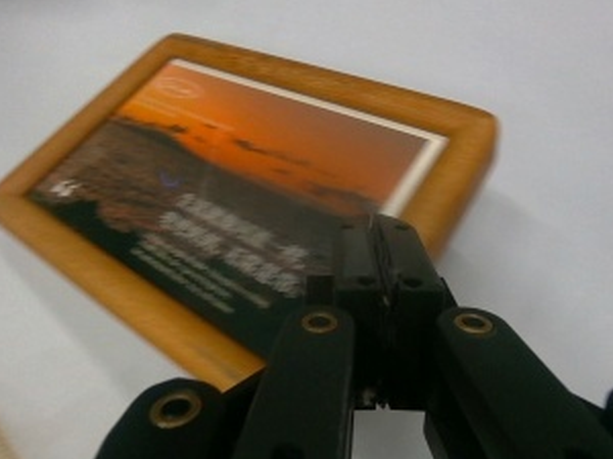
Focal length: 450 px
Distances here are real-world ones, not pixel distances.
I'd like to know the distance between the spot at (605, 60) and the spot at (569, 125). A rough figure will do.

0.05m

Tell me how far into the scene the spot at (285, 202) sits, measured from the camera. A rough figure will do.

0.15m

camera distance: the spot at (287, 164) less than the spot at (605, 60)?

yes

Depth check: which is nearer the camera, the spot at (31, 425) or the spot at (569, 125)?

the spot at (31, 425)

